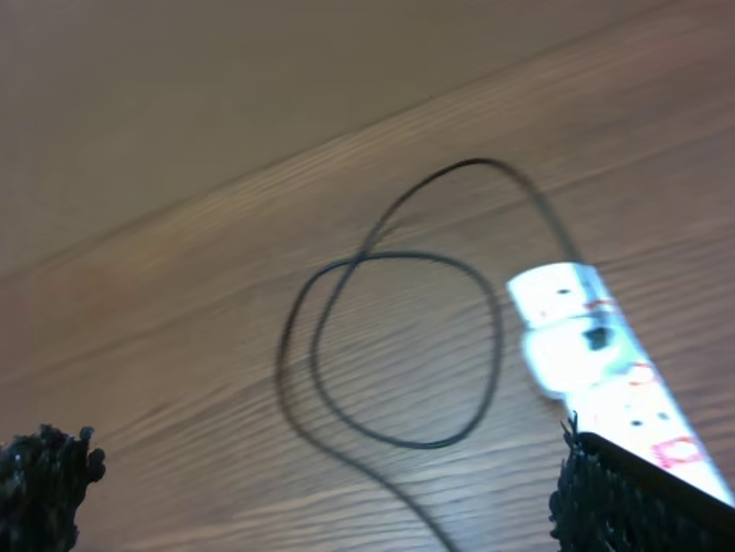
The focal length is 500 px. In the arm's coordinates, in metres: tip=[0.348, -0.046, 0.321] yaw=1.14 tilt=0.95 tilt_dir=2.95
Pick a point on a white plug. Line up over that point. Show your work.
White plug: pixel (604, 377)
Spot straight below the gripper: (466, 515)
Offset right in the image ≈ 0.105 m
Offset up in the image ≈ 0.083 m
Image right, in the arm's axes = (cos(yaw), sin(yaw)) = (cos(1.14), sin(1.14)) = (0.418, 0.909)
Image up, in the arm's axes = (-sin(yaw), cos(yaw)) = (-0.909, 0.418)
Move = offset right × image right + offset up × image up = 0.105 × (0.418, 0.909) + 0.083 × (-0.909, 0.418) = (-0.032, 0.130) m
New position = tip + move = (0.348, -0.046) + (-0.032, 0.130) = (0.316, 0.084) m
Length of the move = √((-0.032)² + 0.130²) = 0.134 m
Lined up before the move (within 0.02 m)? 0.134 ≥ 0.02, so no
